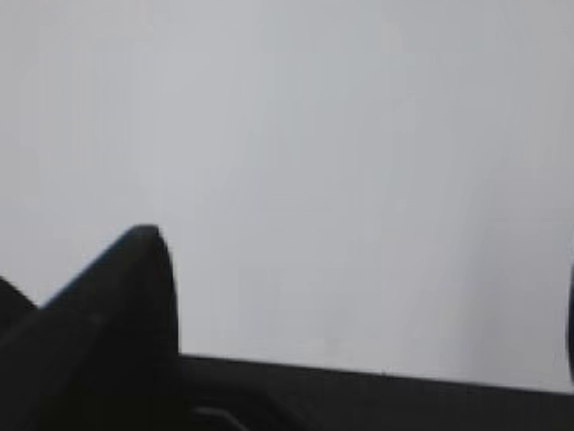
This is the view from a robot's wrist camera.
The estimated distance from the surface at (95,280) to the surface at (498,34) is 0.24 metres.
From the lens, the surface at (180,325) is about 0.31 metres away.
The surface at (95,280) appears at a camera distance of 0.10 metres.
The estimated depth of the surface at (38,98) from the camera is 0.33 metres.
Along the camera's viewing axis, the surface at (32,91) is 0.33 metres out.
